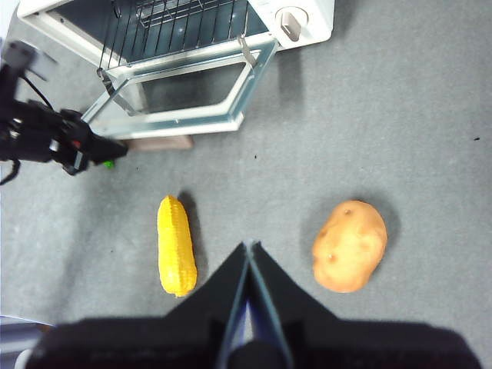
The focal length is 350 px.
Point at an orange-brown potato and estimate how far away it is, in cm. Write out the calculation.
Position in the image: (349, 245)
Edge pixels: (325, 287), (373, 207)
Apparent span = sqrt((373 - 325)^2 + (287 - 207)^2) = 93 px
Physical span ≈ 9.2 cm
Depth = focal length * physical span / apparent span = 350 * 9.2 / 93 = 34.6 cm
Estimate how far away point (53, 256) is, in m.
0.61
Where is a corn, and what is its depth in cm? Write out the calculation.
Position in the image: (178, 272)
Edge pixels: (164, 197), (182, 295)
Apparent span = sqrt((182 - 164)^2 + (295 - 197)^2) = 100 px
Physical span ≈ 13.2 cm
Depth = focal length * physical span / apparent span = 350 * 13.2 / 100 = 46.2 cm
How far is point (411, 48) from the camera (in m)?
0.40
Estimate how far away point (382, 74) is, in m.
0.41
